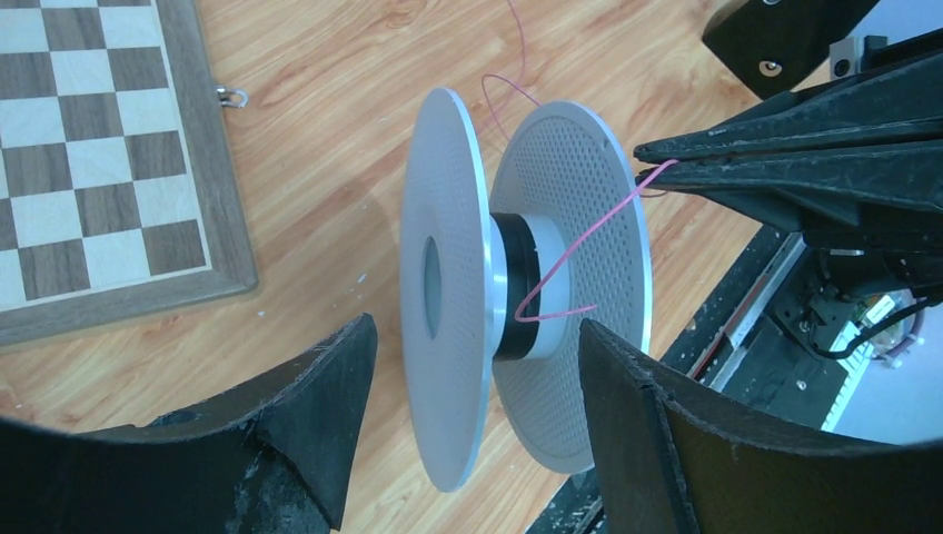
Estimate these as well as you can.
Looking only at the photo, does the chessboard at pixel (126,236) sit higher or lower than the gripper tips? Higher.
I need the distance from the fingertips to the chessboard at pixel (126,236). 25.0 centimetres.
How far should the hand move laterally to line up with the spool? 0.1 centimetres to the right.
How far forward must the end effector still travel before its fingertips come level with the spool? 3.0 centimetres.
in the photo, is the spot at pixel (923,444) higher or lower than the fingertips Lower.
